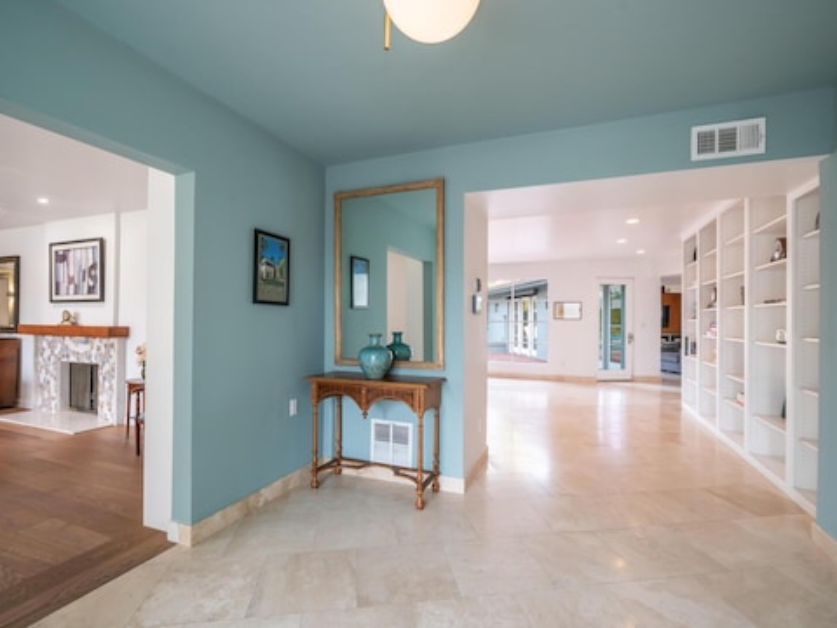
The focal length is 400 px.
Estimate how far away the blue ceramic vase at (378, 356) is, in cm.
291.8
